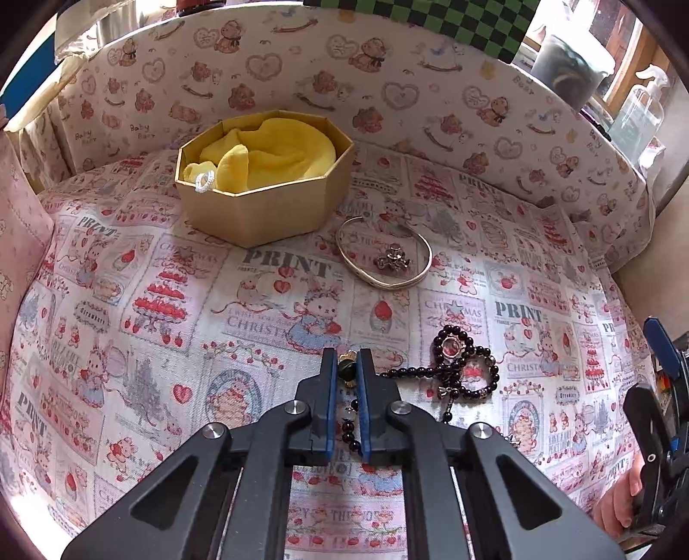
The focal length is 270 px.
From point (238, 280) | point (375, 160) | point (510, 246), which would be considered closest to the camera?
point (238, 280)

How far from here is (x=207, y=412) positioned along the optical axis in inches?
4.14

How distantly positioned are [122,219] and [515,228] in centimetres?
36.8

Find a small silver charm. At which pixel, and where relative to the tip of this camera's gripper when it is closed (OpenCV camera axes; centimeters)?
(392, 258), offset (3.3, -5.5, 4.6)

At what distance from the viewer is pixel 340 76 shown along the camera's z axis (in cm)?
18.7

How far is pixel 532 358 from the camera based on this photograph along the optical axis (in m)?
0.153

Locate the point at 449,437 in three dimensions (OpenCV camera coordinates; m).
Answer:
(0.032, 0.045, 0.066)

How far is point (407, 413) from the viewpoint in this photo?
0.075 m

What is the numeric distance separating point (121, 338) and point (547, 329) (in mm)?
304

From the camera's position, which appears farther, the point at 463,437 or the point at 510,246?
the point at 510,246

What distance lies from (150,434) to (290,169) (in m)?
0.199

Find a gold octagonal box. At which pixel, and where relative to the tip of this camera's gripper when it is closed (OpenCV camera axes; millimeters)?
[262,202], offset (-43, -80, 1)

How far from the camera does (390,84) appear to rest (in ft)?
0.625

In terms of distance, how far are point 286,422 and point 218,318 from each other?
3.11 inches

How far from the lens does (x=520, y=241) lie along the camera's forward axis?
21.6 cm

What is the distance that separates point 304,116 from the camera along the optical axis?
185 mm

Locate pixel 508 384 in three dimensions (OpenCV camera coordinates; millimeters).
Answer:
(110, 65, 143)

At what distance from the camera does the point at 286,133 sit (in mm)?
183

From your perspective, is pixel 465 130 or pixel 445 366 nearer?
pixel 445 366

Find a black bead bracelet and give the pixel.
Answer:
(346,371)
